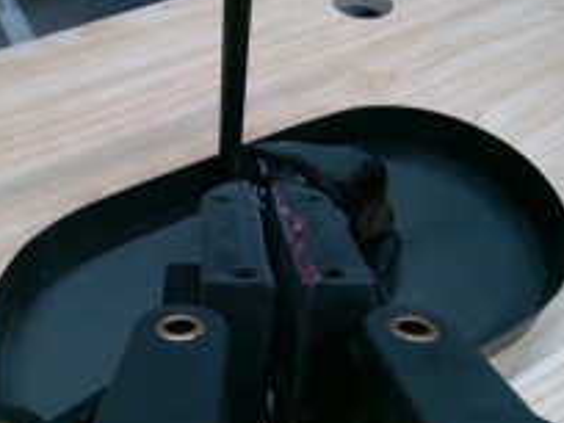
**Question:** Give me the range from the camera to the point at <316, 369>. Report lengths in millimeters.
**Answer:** 82 millimeters

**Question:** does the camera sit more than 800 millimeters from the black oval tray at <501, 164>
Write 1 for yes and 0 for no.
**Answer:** 0

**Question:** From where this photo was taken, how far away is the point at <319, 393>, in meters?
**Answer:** 0.083 meters

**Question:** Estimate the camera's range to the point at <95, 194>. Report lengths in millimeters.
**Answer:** 341 millimeters

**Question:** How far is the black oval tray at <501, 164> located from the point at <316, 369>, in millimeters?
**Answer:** 306 millimeters

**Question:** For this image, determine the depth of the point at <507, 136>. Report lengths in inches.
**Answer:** 16.0 inches

